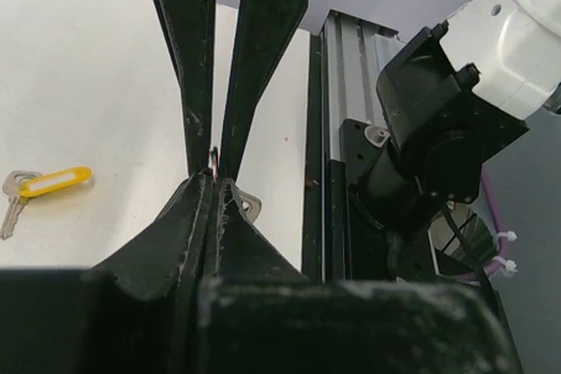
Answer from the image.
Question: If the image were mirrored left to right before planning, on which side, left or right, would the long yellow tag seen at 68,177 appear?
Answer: right

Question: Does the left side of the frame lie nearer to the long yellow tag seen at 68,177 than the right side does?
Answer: yes

